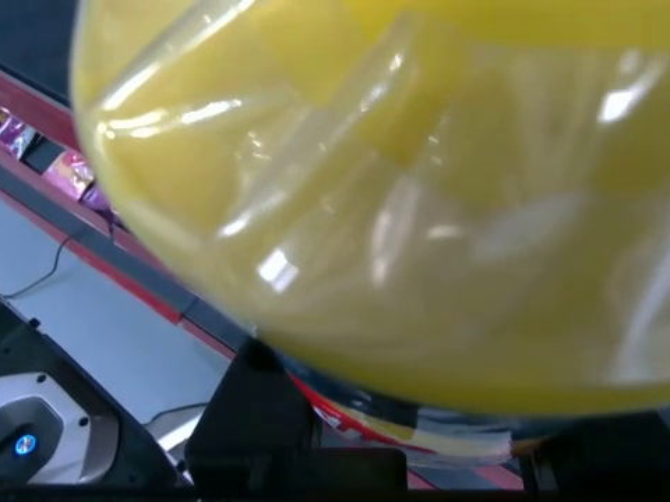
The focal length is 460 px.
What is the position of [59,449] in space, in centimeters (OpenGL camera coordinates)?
(-23.5, -17.1, -41.0)

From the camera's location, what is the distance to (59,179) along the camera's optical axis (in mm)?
954

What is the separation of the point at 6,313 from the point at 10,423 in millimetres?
107

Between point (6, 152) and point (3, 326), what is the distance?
28.19 inches

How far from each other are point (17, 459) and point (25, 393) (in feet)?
0.176

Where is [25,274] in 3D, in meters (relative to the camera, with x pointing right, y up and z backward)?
(-0.897, -0.068, -1.401)

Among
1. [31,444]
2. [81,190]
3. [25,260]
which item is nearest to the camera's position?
[31,444]

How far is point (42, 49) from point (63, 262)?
107.4 centimetres

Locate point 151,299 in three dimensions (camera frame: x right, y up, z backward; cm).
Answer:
(-49.4, -13.1, -127.7)

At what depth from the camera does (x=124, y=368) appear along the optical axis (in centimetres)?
124.8

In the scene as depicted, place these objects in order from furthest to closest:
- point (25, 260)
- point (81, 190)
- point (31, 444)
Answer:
point (25, 260)
point (81, 190)
point (31, 444)

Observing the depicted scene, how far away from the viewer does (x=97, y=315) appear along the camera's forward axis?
131.8cm

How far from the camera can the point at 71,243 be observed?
4.578 feet

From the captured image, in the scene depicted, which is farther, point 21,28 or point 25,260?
point 25,260

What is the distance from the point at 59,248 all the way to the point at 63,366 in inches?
44.41

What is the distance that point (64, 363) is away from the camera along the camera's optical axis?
1.475 ft

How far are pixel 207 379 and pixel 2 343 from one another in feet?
2.626

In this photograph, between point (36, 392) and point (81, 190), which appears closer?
point (36, 392)

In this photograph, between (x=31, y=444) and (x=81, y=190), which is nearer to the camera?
(x=31, y=444)

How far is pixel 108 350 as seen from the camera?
127.3 cm

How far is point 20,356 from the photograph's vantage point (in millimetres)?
448

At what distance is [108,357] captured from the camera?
4.157 ft

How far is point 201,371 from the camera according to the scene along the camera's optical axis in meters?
1.219
